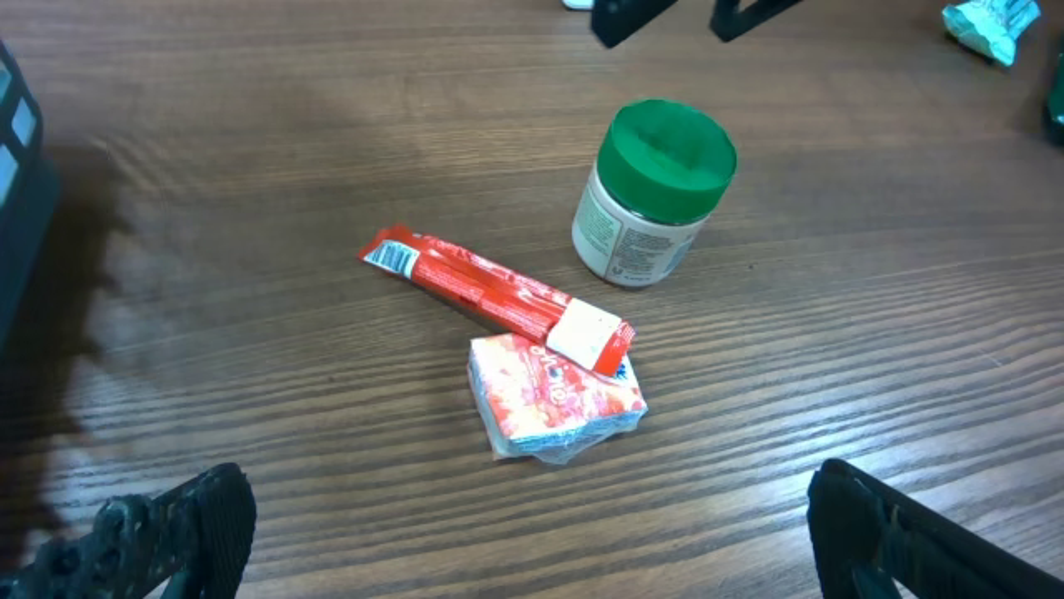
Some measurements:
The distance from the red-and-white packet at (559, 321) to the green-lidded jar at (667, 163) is 0.090 m.
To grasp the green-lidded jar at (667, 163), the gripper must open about 0.060 m.
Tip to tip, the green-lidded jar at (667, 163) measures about 0.100 m.
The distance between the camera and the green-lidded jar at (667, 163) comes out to 0.255 m.
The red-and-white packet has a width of 0.026 m.
